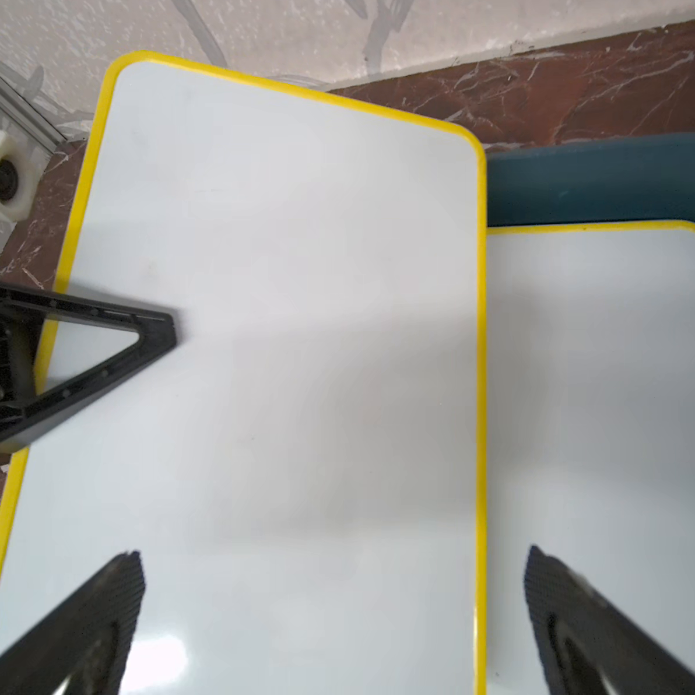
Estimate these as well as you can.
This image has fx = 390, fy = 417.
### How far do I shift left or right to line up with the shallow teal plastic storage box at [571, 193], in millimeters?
right by 161 mm

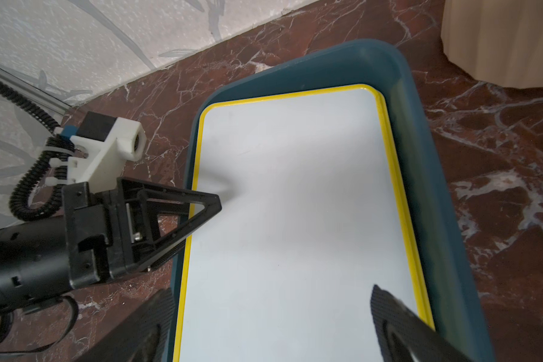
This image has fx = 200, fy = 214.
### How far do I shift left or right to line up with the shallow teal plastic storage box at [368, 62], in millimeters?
right by 103 mm

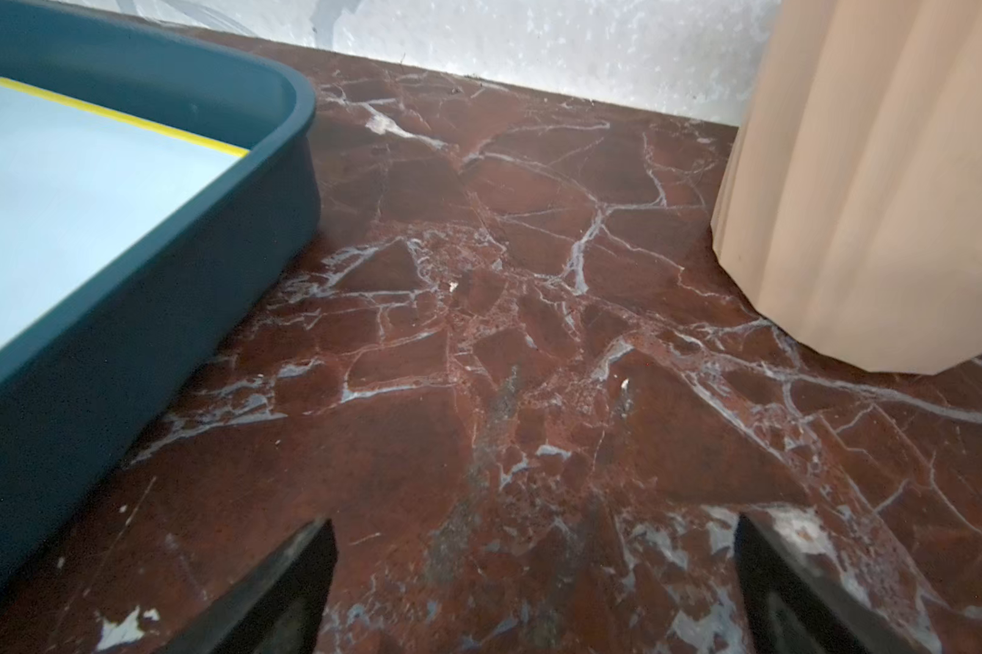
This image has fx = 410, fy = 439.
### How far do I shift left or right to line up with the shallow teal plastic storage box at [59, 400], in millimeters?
left by 136 mm

